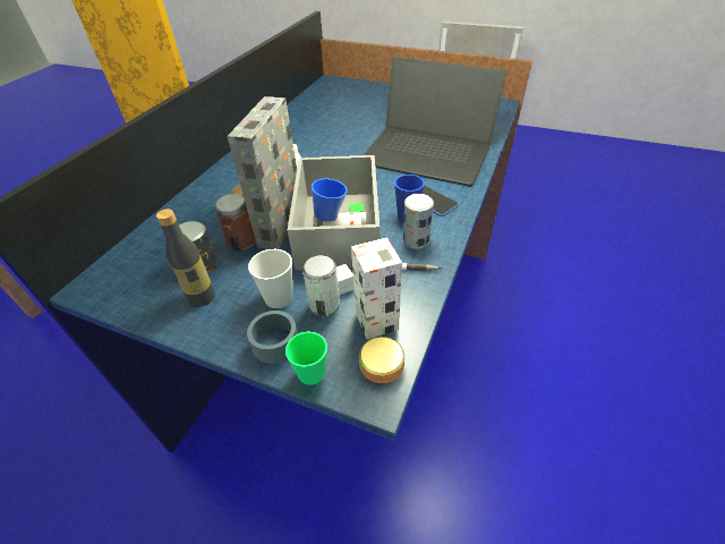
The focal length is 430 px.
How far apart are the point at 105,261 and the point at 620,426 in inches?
68.92

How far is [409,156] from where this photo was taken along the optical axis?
1.329 metres

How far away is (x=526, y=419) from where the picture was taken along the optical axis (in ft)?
5.210

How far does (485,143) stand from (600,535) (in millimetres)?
1270

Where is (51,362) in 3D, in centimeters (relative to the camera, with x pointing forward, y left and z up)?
(183.7, 133.4, -38.6)

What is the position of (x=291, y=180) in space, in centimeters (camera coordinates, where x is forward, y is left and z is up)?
(108.4, 17.9, 23.1)

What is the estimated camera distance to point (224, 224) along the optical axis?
1001 mm

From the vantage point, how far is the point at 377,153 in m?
1.350

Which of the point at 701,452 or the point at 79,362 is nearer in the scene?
the point at 701,452

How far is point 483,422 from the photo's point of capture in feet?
5.207

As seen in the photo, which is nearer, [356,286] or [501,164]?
[356,286]

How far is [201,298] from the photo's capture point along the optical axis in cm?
92.0

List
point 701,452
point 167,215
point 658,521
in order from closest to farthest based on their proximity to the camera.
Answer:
point 167,215 → point 658,521 → point 701,452

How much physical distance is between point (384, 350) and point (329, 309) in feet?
0.518

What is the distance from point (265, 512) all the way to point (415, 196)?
1128 mm

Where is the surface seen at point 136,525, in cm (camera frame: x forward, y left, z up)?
(138.0, 72.9, -81.6)

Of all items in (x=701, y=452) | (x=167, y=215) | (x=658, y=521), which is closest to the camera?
(x=167, y=215)

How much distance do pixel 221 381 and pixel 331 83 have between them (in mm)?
1306

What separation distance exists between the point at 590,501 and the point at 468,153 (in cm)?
118.6

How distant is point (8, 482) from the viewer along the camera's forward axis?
4.883 feet

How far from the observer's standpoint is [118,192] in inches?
41.78

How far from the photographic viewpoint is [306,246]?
3.142 feet

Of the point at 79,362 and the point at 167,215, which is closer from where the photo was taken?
the point at 167,215
